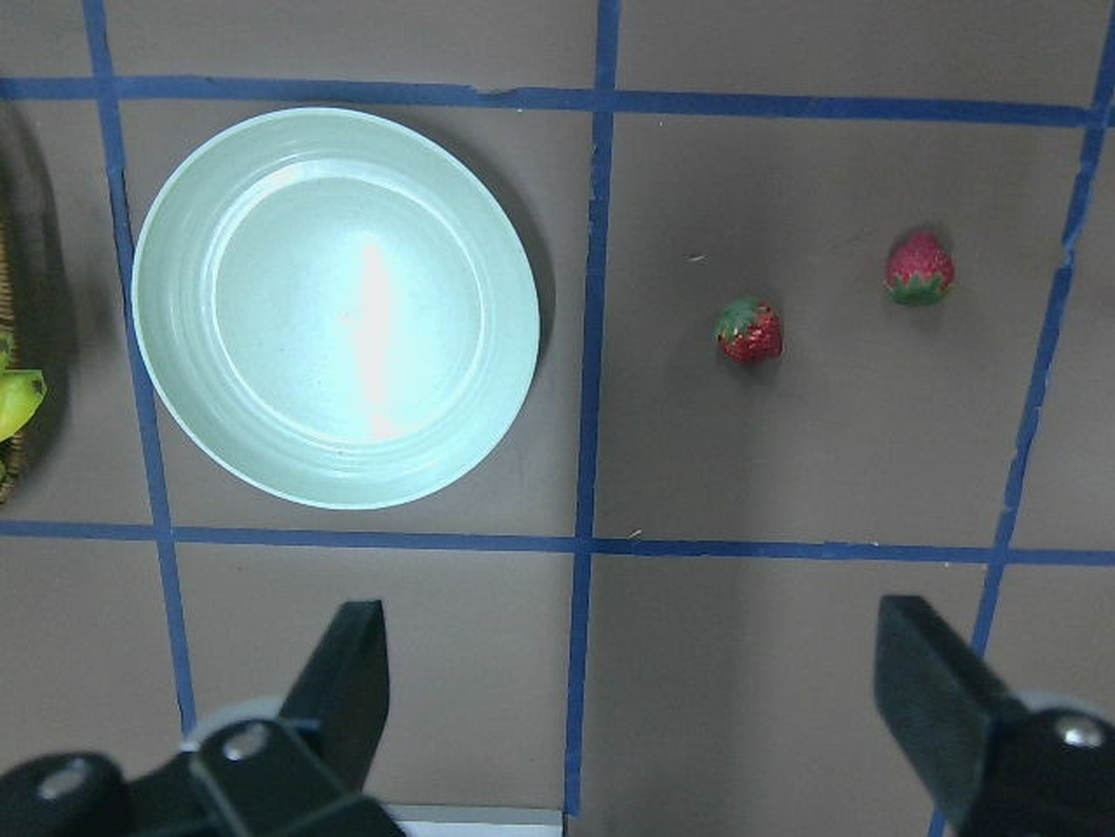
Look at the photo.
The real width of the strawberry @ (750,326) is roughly 3.1 centimeters.
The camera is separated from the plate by 41.6 centimeters.
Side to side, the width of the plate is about 19.8 centimeters.
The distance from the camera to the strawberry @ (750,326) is 40.1 centimeters.
